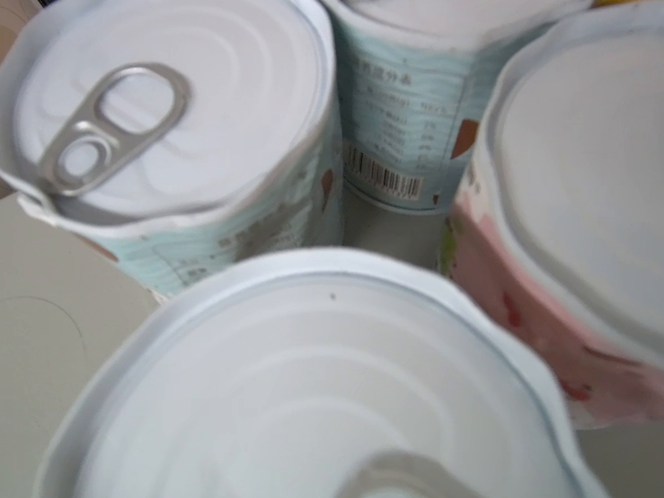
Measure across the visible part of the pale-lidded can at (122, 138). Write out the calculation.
Actual size ≈ 6.8 cm
Edge pixels: (0, 176), (333, 74)
Apparent size = √((333 − 0)² + (176 − 74)²) = 348 px
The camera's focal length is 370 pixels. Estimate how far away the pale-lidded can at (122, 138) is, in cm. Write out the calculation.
Depth = focal length × actual size ÷ apparent size = 370 × 6.8 ÷ 348 = 7.2 cm
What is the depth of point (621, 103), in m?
0.07
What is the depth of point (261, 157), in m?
0.07
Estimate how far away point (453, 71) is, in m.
0.08
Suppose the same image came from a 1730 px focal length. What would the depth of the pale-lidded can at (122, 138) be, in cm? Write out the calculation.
Depth = focal length × actual size ÷ apparent size = 1730 × 6.8 ÷ 348 = 33.8 cm
